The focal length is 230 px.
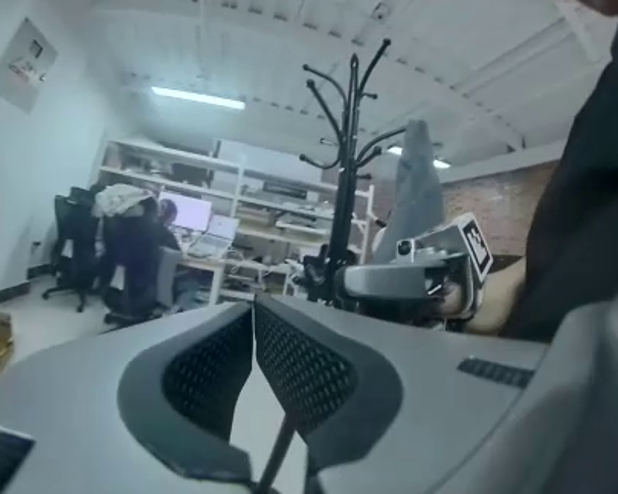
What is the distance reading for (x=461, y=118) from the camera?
100.85 inches

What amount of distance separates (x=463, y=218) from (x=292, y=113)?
339.8cm

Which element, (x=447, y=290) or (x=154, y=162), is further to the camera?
(x=154, y=162)

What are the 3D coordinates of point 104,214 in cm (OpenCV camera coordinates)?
(-116.6, -12.7, 99.3)

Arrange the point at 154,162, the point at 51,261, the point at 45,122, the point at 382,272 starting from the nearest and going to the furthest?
the point at 382,272 < the point at 45,122 < the point at 51,261 < the point at 154,162

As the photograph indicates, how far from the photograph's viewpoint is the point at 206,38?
4.893 ft

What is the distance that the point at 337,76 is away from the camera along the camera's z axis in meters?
2.12

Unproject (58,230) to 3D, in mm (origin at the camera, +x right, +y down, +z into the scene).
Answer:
(-2054, 12, 1240)

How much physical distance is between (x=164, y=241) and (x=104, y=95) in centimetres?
227.5

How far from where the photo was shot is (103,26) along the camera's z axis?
98.5 cm

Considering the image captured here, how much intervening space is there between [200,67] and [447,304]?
306.5 centimetres

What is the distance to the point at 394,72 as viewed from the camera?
1.82 meters

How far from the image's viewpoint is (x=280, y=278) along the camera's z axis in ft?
10.48

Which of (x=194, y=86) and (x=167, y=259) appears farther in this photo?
(x=194, y=86)

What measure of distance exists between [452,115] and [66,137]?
449.4cm

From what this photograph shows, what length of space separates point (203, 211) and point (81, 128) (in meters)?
1.70

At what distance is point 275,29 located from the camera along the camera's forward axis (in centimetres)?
133.8

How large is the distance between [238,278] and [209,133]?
2313mm

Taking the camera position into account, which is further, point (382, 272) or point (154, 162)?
point (154, 162)

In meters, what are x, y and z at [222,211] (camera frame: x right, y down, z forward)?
(-1.400, -0.551, 3.514)

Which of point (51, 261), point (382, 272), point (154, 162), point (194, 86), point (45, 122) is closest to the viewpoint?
point (382, 272)

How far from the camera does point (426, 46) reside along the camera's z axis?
1510mm

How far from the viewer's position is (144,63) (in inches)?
68.35
